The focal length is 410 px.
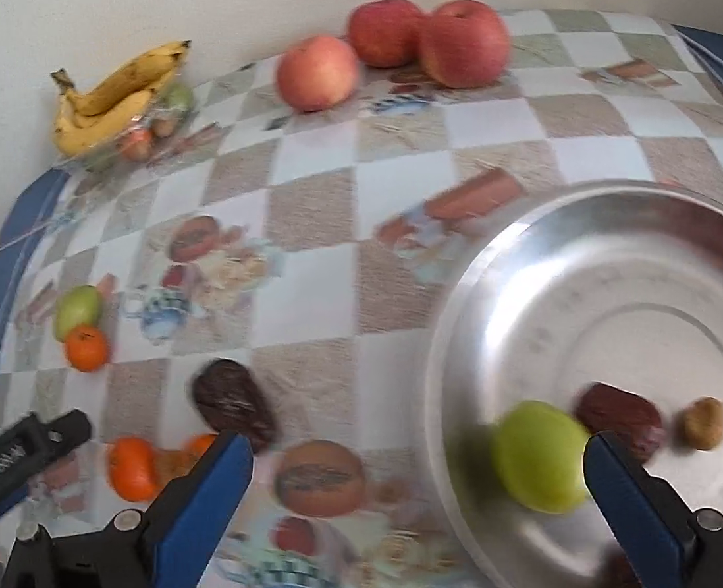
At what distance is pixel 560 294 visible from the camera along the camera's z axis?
0.621ft

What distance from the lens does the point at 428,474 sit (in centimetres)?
14.0

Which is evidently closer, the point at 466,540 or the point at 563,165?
the point at 466,540

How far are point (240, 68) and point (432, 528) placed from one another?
49.9 cm

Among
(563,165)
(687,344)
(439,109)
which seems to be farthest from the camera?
(439,109)

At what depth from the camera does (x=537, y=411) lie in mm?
143

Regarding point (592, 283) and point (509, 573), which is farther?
point (592, 283)

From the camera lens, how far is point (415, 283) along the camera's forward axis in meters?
0.217

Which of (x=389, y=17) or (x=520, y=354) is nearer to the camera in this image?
(x=520, y=354)

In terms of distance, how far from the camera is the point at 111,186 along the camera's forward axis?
1.268 ft

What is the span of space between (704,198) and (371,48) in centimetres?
29.0

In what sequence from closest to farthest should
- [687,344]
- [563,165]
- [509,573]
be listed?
[509,573], [687,344], [563,165]

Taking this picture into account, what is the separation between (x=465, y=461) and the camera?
152mm

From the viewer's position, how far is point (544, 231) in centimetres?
18.5

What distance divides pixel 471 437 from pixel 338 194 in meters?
0.172

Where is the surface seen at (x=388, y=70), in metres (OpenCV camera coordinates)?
(0.019, -0.210, 0.339)

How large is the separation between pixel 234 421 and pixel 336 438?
5.1cm

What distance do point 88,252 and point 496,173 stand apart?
1.212ft

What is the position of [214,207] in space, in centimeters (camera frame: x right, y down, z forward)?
(-11.4, -6.7, 29.4)

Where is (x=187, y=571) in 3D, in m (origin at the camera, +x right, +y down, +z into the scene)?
(-0.039, 0.056, 0.065)

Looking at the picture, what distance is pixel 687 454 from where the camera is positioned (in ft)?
0.435

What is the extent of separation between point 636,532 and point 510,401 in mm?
112

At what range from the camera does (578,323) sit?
0.181 metres
